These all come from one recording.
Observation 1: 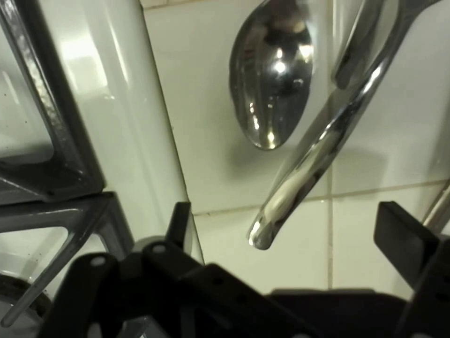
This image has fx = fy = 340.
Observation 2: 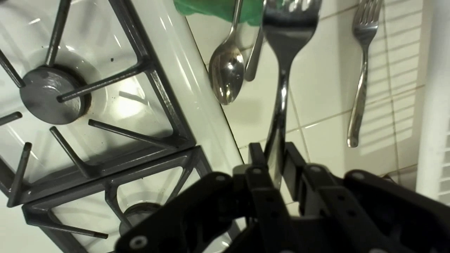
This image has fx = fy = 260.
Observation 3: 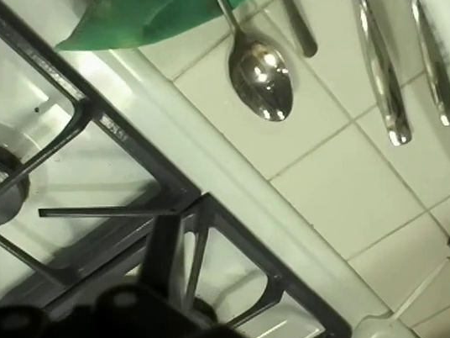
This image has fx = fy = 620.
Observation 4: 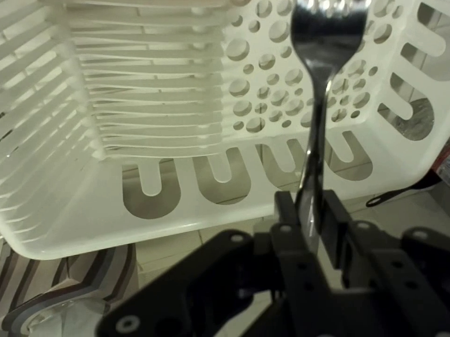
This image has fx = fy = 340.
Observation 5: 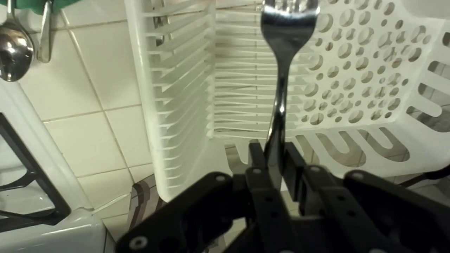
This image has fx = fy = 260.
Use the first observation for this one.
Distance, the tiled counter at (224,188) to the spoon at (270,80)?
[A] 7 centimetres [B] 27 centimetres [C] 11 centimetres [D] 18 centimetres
A

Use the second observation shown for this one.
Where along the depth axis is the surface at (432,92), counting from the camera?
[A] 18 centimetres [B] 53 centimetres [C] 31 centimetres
A

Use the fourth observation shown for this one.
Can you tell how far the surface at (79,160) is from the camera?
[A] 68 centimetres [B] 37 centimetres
B

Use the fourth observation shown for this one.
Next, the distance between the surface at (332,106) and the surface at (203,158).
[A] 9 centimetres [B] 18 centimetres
B

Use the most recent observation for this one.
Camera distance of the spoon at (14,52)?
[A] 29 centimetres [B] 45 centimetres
A

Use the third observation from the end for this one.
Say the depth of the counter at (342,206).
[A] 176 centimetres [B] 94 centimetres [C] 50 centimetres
C

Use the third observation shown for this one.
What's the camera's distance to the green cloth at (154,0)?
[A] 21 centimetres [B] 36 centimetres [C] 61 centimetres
B

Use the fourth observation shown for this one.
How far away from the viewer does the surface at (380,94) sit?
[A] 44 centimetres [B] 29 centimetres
A

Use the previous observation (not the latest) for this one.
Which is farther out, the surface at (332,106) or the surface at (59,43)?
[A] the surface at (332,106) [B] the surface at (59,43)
A

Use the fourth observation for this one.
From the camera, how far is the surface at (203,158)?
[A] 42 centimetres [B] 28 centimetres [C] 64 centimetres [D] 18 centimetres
A

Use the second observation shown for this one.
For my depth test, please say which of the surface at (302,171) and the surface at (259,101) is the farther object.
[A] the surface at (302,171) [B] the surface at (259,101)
B

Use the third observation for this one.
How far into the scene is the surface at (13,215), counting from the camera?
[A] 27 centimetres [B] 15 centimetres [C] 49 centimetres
C

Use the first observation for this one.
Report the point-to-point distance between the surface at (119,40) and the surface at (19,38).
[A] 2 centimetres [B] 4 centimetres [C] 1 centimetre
B

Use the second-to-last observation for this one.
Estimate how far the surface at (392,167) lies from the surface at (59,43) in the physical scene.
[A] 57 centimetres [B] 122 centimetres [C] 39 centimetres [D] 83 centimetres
C

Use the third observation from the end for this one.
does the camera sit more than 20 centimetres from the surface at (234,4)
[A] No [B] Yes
B

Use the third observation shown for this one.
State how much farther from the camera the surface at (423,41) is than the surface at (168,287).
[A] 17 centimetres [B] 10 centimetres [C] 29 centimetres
C

